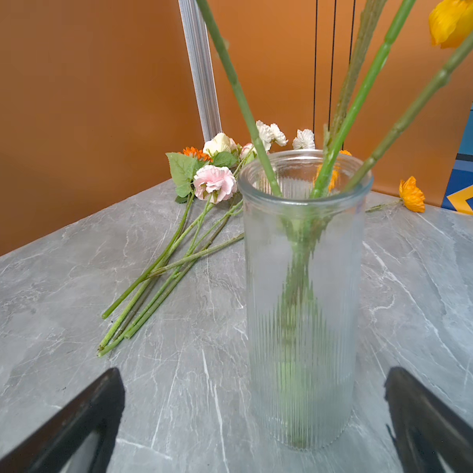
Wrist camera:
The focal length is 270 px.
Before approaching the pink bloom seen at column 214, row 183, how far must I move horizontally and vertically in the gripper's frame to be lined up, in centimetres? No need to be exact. left: 7 centimetres, then down: 6 centimetres
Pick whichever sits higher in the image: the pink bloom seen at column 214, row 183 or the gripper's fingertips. the pink bloom seen at column 214, row 183
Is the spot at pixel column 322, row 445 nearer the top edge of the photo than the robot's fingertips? no
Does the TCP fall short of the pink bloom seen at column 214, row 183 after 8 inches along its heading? yes
